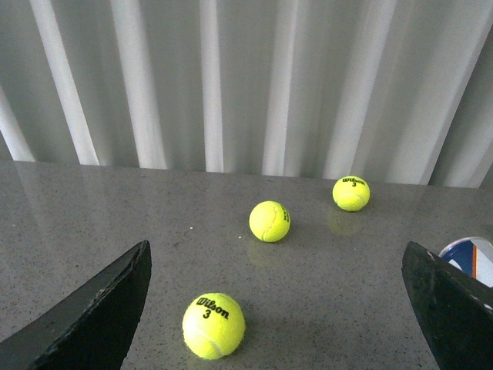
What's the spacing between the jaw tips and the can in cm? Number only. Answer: 32.4
